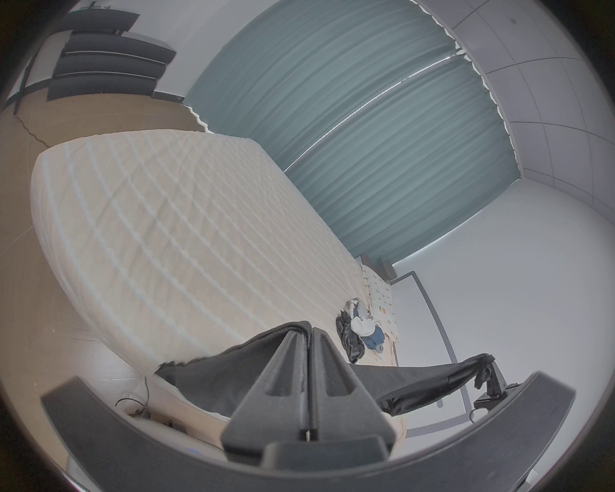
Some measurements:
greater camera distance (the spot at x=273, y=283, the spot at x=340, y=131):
spot at x=340, y=131
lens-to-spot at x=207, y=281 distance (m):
0.386
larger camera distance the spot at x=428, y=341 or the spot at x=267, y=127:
spot at x=267, y=127
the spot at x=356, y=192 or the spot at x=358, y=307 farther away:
spot at x=356, y=192
